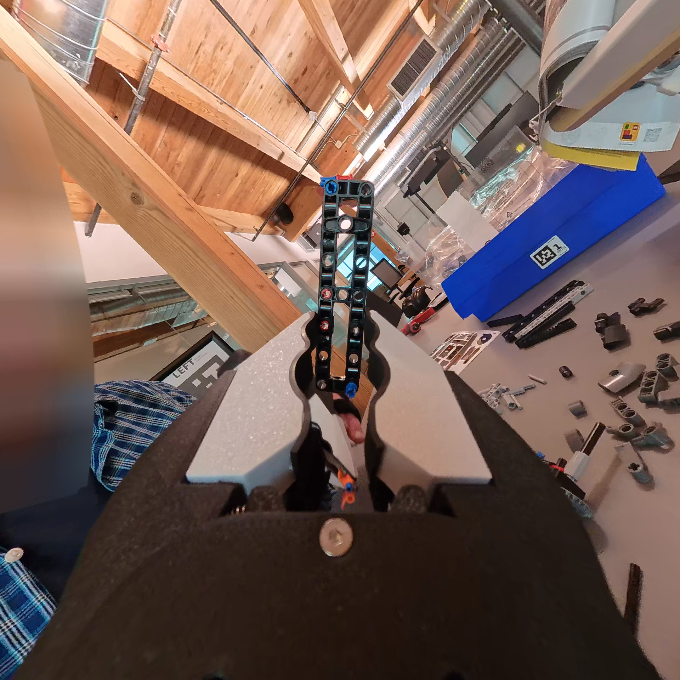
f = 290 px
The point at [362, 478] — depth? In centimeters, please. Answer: 38.6
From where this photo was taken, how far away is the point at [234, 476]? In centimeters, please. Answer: 6.3
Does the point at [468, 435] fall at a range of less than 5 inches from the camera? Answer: Yes.
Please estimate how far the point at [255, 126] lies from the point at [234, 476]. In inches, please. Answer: 168.6
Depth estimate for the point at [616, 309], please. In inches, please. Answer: 10.5
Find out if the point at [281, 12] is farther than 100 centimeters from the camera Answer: Yes.
